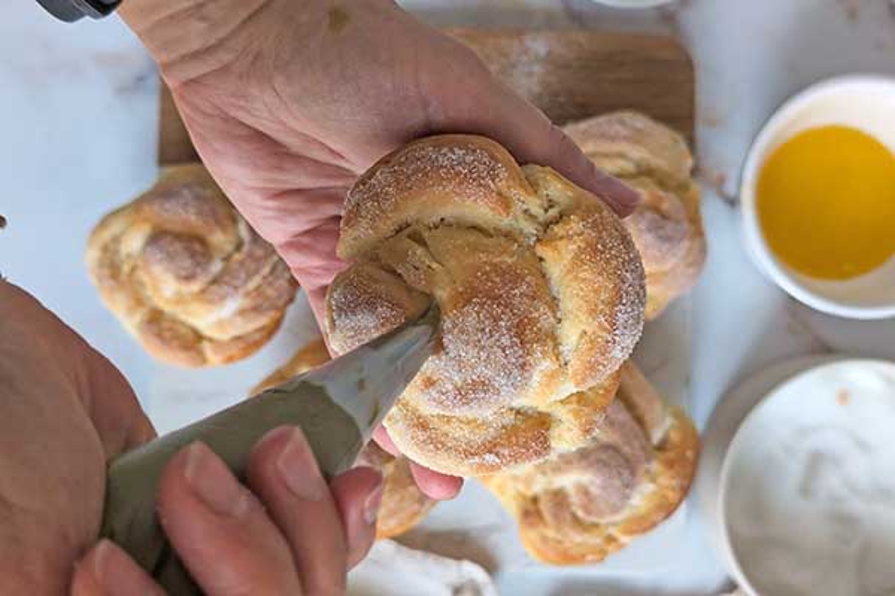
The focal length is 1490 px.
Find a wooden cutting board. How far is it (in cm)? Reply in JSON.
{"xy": [552, 78], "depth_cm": 62.6}
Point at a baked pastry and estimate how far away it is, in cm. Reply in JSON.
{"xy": [491, 300], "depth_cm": 43.1}
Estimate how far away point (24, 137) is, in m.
0.638
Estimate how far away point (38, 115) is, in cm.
63.8
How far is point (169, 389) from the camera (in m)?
0.634
